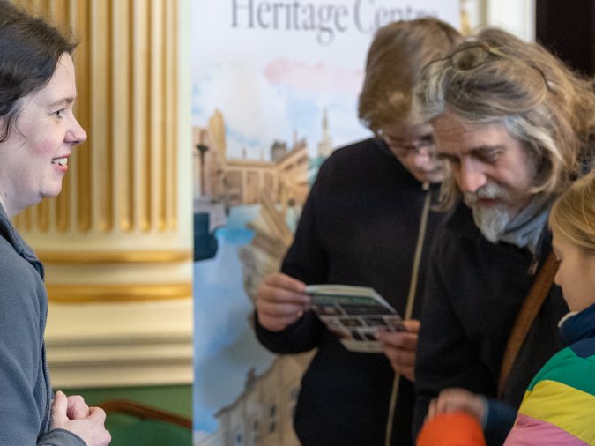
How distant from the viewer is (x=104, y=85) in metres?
3.36

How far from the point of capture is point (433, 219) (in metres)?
2.67

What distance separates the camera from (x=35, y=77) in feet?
5.12

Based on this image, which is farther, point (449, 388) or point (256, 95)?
point (256, 95)

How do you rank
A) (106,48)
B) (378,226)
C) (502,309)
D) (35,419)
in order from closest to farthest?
(35,419)
(502,309)
(378,226)
(106,48)

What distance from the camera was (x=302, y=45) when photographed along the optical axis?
119 inches

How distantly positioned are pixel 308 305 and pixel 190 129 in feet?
2.32

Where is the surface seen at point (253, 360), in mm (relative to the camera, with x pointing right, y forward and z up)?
(-113, 3076, -358)

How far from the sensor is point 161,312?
3439 millimetres

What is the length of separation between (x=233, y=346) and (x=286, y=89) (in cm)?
67

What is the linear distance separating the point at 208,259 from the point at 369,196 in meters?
0.47

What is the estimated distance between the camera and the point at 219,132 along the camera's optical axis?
296 centimetres

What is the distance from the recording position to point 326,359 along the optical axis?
2903mm

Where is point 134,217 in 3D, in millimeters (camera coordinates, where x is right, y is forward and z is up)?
(-462, 3415, 16)

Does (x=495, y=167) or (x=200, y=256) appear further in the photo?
(x=200, y=256)

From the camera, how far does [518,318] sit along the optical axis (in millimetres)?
2145

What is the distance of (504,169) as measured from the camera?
221 cm

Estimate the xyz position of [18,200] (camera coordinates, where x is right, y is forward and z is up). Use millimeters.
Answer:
(-367, 1602, 30)

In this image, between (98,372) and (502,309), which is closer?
(502,309)

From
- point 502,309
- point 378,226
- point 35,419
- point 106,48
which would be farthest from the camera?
point 106,48

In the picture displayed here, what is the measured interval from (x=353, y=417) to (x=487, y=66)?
1008 mm

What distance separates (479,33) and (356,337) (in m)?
0.76

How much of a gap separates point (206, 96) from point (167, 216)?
0.62 meters
